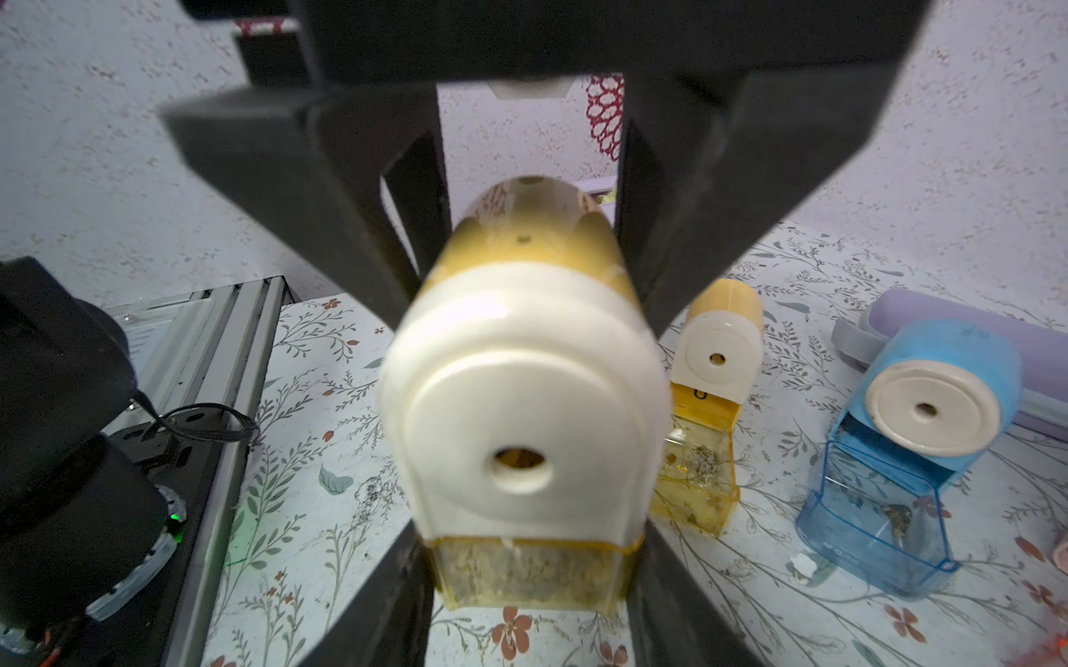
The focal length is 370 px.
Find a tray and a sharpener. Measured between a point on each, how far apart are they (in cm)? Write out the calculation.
Tray: pixel (490, 569), depth ≈ 7.8 cm
Sharpener: pixel (523, 403), depth ≈ 5.0 cm
Gap in the image plane ≈ 3.9 cm
Depth gap = 7.8 - 5.0 = 2.8 cm
Total distance = sqrt(gap in the image plane^2 + depth gap^2) = sqrt(3.9^2 + 2.8^2) = 4.8 cm
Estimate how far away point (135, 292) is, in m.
0.40
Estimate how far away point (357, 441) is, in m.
0.26
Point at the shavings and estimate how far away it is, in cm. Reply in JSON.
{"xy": [899, 517], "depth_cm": 21.1}
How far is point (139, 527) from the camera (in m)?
0.18
